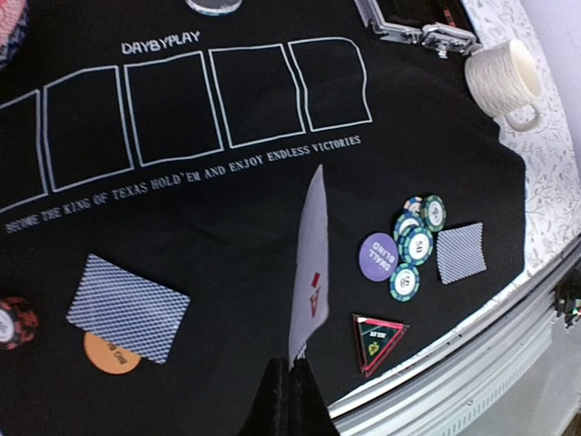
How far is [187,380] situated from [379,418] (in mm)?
214

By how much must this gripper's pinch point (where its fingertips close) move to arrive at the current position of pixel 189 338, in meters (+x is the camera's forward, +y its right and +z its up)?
(0.132, -0.079, -0.048)

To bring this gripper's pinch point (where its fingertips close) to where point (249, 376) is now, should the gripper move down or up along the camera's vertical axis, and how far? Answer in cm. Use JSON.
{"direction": "down", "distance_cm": 8.7}

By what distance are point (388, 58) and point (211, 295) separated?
304 millimetres

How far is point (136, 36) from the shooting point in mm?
224

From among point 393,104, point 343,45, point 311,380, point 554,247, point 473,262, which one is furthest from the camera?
point 554,247

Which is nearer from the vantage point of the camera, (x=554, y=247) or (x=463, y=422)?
(x=463, y=422)

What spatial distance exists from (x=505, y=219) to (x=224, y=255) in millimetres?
377

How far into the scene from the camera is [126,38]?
0.221m

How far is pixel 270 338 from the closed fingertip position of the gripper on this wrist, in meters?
0.164

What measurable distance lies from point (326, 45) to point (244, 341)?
0.947ft

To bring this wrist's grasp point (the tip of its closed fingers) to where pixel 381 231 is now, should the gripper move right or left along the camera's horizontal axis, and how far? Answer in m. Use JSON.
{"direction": "right", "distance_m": 0.091}

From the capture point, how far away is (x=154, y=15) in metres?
0.230

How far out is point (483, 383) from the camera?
34.2 cm

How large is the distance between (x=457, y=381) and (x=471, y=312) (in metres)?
0.096

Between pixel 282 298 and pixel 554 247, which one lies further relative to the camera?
pixel 554 247

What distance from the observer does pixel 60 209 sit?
19.8 cm

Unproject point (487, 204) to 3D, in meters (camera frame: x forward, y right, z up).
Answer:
(0.350, 0.264, 0.012)

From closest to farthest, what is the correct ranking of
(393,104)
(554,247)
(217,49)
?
(217,49) → (393,104) → (554,247)

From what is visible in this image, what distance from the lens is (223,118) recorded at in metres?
0.247

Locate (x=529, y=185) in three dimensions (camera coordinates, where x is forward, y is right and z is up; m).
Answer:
(0.407, 0.405, 0.047)

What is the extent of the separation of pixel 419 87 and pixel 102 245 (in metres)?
0.361

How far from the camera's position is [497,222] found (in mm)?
357

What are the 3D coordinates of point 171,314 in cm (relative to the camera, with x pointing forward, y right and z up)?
(22.1, -9.1, -7.8)

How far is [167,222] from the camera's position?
0.745 ft

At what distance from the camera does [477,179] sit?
0.344 m

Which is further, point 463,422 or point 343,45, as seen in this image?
point 463,422
